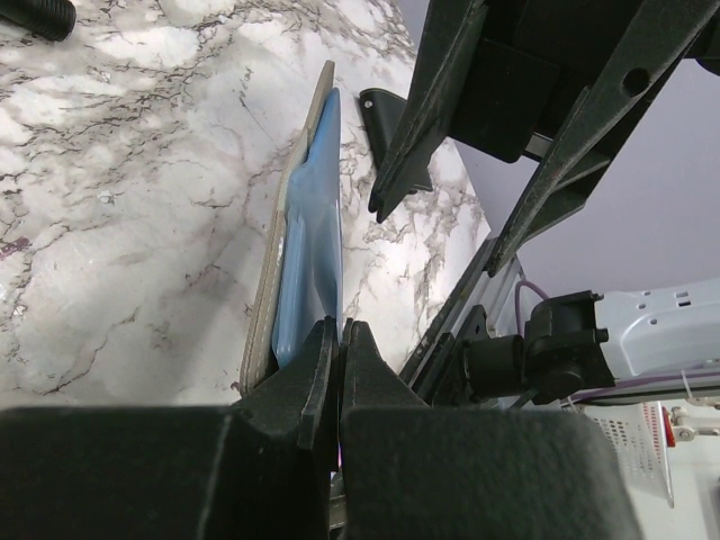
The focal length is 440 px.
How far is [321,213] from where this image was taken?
0.477ft

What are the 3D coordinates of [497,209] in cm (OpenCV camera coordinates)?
(21.2, -10.4, 69.8)

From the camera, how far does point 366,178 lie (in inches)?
16.60

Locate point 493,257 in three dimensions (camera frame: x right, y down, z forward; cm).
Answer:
(4.7, -0.7, 16.2)

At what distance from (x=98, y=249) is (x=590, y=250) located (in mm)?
656

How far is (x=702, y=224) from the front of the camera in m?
0.58

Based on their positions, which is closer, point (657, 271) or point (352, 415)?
point (352, 415)

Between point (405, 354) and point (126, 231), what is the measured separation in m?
0.26

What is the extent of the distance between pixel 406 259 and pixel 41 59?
1.056 feet

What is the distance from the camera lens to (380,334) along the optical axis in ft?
1.24

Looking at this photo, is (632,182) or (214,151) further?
(632,182)

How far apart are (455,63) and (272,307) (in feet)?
0.40

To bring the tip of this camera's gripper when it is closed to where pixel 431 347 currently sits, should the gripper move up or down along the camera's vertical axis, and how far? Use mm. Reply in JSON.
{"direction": "down", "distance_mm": 53}

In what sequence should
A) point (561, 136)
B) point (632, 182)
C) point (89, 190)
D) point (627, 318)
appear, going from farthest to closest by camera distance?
point (632, 182), point (627, 318), point (89, 190), point (561, 136)

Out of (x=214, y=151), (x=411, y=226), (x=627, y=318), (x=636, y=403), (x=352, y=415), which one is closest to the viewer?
(x=352, y=415)

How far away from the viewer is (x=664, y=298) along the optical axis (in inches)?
14.32

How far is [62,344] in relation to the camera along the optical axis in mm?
187

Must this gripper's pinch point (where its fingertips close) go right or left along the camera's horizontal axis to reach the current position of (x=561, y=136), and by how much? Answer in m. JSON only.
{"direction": "right", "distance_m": 0.077}

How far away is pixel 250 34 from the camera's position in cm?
33.7

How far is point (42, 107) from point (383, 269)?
273 mm

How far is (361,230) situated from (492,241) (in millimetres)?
348

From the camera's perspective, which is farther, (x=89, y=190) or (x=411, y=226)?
(x=411, y=226)

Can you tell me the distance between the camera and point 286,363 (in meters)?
0.10

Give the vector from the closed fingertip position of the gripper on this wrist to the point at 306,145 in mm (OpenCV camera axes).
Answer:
(-14, -66, 12)

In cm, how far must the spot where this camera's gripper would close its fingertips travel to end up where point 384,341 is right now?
23.5

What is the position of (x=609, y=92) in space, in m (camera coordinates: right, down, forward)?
(0.084, -0.063, 0.150)

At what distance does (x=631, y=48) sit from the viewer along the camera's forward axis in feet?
0.48
